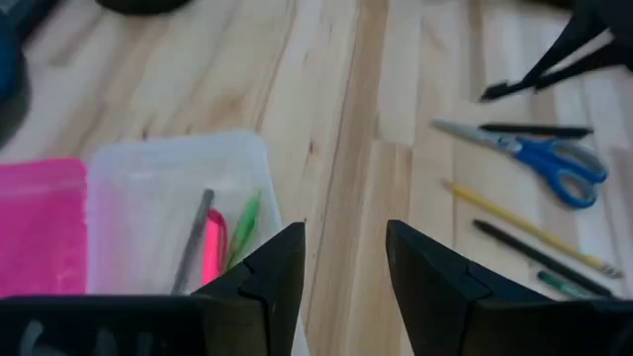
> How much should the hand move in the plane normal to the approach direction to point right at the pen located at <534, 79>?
Right by 18.4 cm / up by 4.4 cm
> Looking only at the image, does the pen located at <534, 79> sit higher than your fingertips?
Yes
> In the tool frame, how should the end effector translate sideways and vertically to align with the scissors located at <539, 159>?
Right by 22.5 cm / down by 3.9 cm
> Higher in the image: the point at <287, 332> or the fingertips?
The fingertips
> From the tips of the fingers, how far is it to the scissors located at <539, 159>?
32.5 cm
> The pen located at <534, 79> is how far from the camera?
28.7 cm
